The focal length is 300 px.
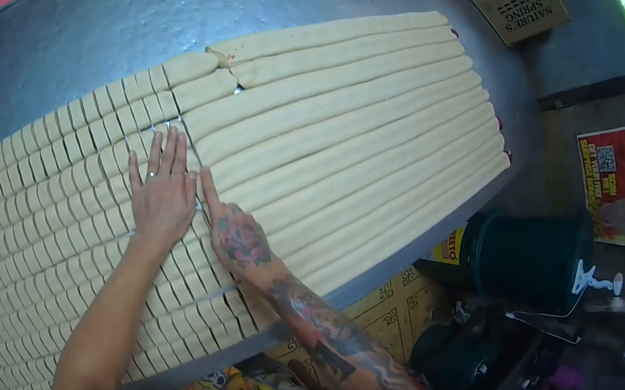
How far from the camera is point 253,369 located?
0.64 m

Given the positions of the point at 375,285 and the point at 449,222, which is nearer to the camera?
the point at 375,285

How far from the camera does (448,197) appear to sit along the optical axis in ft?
2.26

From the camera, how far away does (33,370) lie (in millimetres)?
296

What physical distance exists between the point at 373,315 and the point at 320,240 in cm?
117.3

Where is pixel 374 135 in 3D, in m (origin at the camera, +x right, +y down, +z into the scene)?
(0.132, -0.123, 0.602)

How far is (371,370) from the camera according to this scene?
32.5 cm

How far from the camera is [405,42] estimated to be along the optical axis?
655mm

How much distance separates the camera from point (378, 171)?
597 millimetres

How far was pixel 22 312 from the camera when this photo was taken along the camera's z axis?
304mm

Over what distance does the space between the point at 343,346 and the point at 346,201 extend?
0.941 feet

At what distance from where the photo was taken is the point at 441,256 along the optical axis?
4.563 ft

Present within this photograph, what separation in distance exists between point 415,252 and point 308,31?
0.54 metres

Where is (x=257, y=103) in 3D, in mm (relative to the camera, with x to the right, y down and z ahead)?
(-95, -167, 510)

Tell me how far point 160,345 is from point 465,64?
1053 mm

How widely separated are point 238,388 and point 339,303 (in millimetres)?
271

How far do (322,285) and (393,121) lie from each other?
1.225 ft

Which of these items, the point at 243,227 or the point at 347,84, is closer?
the point at 243,227

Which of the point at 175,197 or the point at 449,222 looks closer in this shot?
the point at 175,197

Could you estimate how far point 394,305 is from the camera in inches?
61.37

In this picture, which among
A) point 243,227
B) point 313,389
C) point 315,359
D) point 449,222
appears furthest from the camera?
point 449,222

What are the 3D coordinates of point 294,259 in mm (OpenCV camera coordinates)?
(-31, 116, 523)

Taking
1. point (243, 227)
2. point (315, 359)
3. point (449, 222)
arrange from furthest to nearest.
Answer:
point (449, 222) > point (243, 227) > point (315, 359)
